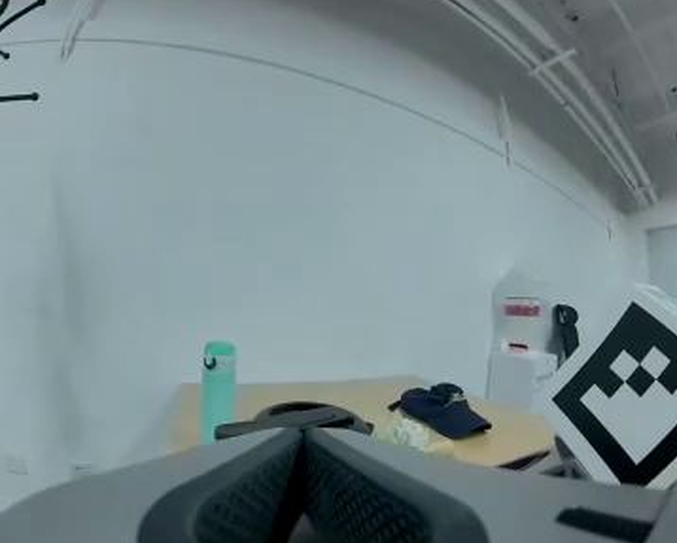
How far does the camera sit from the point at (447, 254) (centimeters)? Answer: 160.8 centimeters
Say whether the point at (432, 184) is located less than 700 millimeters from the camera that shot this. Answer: no
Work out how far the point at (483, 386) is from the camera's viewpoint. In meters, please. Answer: 1.689 meters
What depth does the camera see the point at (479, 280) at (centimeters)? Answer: 173.5 centimeters
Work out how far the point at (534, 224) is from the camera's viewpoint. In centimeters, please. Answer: 218.5 centimeters
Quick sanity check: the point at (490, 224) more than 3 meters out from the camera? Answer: no
